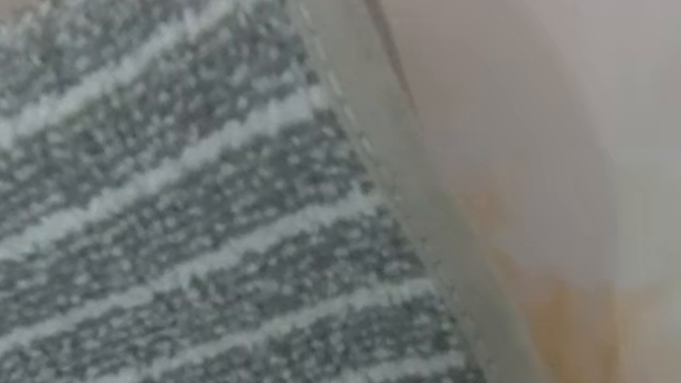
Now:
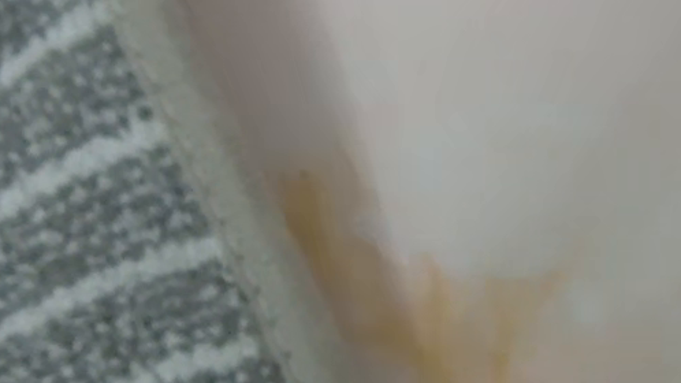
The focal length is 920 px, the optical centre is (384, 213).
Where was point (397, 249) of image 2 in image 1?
[528, 263]
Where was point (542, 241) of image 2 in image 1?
[648, 260]
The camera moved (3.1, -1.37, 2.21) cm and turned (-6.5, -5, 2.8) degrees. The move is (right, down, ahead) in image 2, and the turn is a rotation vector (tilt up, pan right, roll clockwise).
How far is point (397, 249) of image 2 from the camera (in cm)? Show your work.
Same point in image 1: (528, 263)
Lens distortion: small
With the camera's turn undone = (528, 263) rotated by (6.5, 5, -2.8) degrees = (612, 149)
Disparity in x = 612 − 397 = 215 px
Pixels from centre = 612 − 384 = 228 px
Depth = (focal length × move right − pixels from centre × move ahead) ÷ disparity = (920 × 3.1 − 228 × 2.21) ÷ 215 = (2852 − 503.88) ÷ 215 = 2348.12 ÷ 215 = 10.9 cm
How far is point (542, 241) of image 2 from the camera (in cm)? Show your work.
Same point in image 1: (648, 260)
Lens distortion: small
With the camera's turn undone = (648, 260) rotated by (6.5, 5, -2.8) degrees = (737, 140)
Disparity in x = 737 − 542 = 195 px
Pixels from centre = 737 − 384 = 353 px
Depth = (focal length × move right − pixels from centre × move ahead) ÷ disparity = (920 × 3.1 − 353 × 2.21) ÷ 195 = (2852 − 780.13) ÷ 195 = 2071.87 ÷ 195 = 10.6 cm
